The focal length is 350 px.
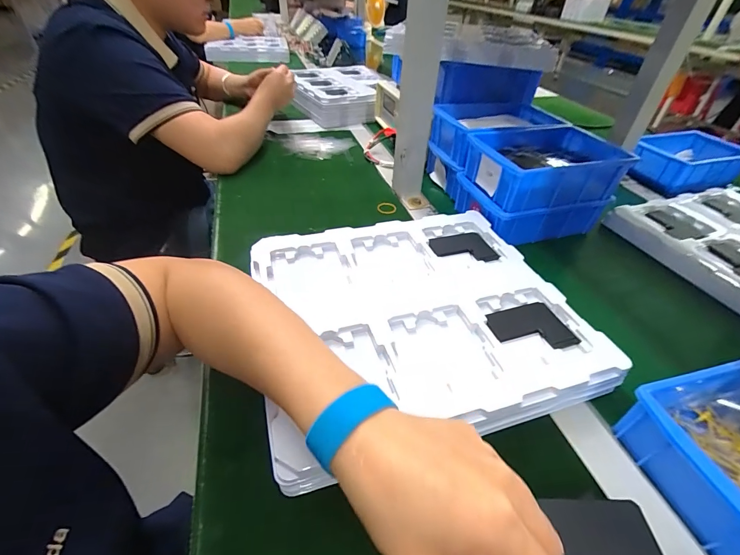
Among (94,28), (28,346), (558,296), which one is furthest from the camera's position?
(94,28)

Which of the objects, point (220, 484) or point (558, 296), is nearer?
point (220, 484)

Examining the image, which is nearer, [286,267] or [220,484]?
[220,484]

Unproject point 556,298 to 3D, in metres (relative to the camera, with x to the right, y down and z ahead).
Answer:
(0.207, 0.024, 0.382)

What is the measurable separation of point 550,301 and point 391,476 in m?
0.297

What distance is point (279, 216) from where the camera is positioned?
0.584m

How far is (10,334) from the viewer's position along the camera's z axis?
0.607ft

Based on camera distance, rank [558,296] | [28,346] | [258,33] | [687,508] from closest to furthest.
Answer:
1. [28,346]
2. [687,508]
3. [558,296]
4. [258,33]

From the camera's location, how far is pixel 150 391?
3.445ft

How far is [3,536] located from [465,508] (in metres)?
0.219

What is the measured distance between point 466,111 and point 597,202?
0.289m

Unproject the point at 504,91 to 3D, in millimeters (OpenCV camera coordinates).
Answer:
(240, -332, 616)

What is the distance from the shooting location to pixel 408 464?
16.6 cm

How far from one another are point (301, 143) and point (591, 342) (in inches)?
25.93

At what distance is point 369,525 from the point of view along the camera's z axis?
0.540ft

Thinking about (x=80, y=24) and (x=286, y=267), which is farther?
(x=80, y=24)

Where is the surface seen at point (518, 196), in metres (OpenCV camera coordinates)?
(0.194, -0.107, 0.452)

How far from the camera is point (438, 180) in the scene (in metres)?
0.653

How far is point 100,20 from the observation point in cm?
56.2

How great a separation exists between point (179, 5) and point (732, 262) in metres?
1.014

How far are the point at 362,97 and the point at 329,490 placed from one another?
83.7 cm

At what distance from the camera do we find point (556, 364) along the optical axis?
1.045 feet

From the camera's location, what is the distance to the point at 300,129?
32.89 inches
